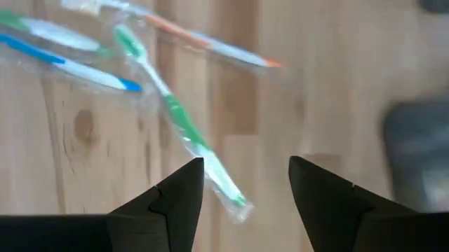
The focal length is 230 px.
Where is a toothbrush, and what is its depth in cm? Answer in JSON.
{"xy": [197, 146], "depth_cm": 20.6}
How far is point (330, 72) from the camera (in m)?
0.203
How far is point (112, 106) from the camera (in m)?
0.199
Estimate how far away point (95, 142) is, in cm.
20.3
